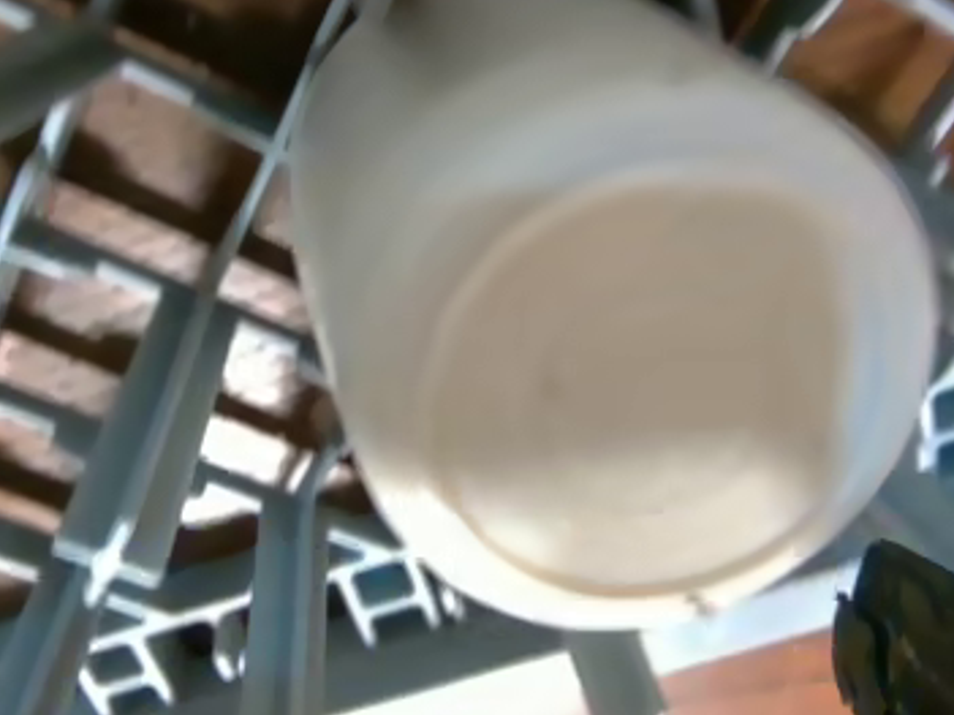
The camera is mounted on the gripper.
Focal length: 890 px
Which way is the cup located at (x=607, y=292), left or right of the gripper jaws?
right
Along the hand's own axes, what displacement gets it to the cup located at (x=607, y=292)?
right 0.021 m, then up 0.036 m, then forward 0.008 m
